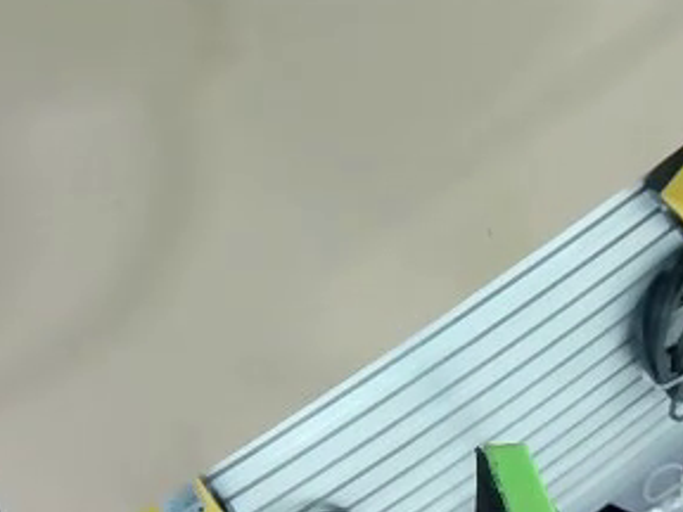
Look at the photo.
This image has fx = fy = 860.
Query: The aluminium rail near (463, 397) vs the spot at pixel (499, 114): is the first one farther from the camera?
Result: Yep.
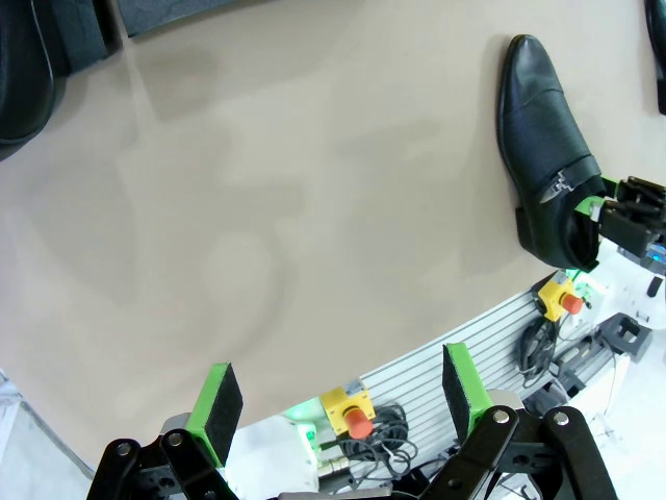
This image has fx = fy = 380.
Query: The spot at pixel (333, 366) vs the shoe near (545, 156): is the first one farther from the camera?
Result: Yep.
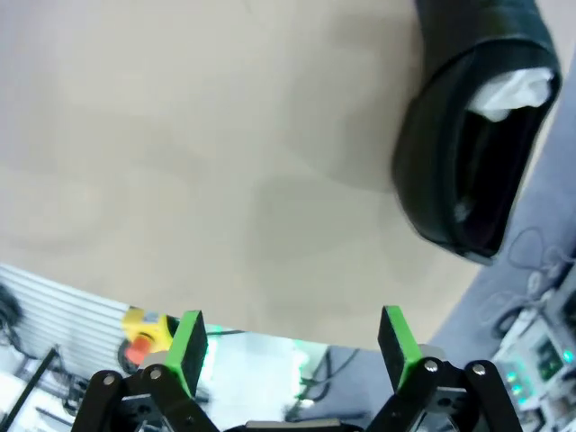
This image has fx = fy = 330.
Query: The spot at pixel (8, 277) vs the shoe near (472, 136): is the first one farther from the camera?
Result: Yep.
